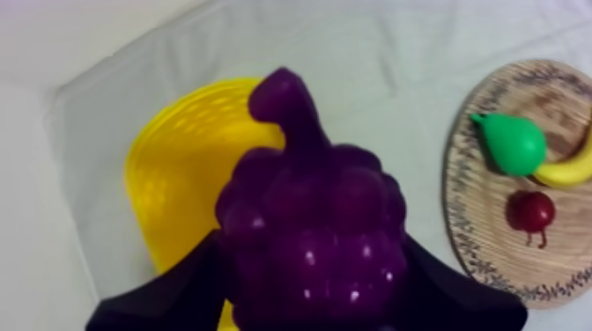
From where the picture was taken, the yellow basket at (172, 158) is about 389 mm away.
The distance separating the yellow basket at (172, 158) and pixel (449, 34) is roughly 379 mm.
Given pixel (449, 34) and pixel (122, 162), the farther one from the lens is pixel (122, 162).
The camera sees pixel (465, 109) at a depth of 368 mm.
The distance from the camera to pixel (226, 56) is 427 mm.
